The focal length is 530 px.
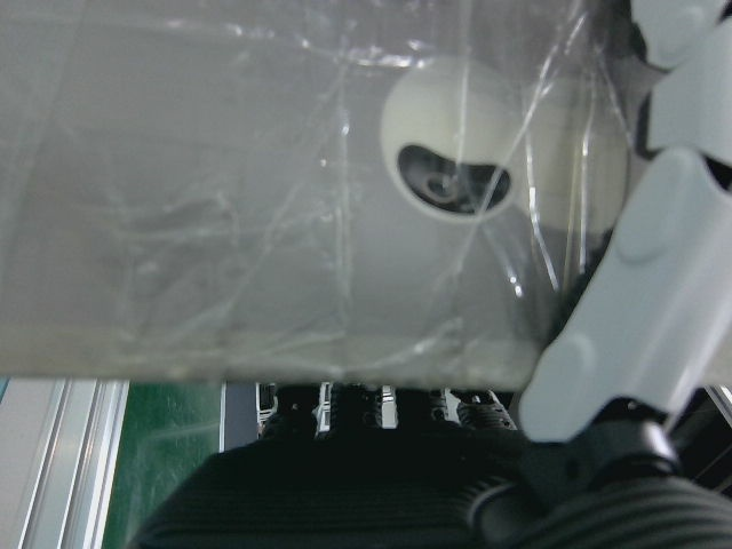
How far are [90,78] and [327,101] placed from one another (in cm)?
6.3

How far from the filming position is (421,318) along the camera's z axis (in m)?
0.147

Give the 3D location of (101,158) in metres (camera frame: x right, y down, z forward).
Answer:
(-0.069, -0.031, 0.137)

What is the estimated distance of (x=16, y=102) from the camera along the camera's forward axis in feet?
0.446

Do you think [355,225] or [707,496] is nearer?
[707,496]

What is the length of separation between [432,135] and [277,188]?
4.7 centimetres

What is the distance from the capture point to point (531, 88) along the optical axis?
0.156 meters

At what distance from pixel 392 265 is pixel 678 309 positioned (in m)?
0.070

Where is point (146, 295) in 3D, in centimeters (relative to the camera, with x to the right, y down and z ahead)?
(-5.8, 0.5, 14.0)

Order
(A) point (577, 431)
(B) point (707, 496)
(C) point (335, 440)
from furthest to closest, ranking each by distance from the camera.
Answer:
1. (C) point (335, 440)
2. (A) point (577, 431)
3. (B) point (707, 496)

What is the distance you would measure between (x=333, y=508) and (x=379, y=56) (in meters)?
0.123

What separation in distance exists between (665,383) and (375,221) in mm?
83

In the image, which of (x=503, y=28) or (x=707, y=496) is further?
(x=503, y=28)

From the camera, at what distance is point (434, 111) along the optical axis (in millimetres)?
152

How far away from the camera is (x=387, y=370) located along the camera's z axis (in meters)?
0.145

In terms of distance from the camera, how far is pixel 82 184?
0.137 metres

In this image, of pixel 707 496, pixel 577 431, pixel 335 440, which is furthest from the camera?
pixel 335 440

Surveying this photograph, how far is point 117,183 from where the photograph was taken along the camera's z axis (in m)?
0.138

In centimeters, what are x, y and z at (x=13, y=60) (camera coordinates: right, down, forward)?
(-9.2, -5.7, 13.6)

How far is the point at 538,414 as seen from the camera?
0.469 ft

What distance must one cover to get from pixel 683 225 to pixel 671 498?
6.0cm

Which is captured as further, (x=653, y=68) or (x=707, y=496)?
(x=653, y=68)

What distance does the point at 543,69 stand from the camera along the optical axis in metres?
0.156
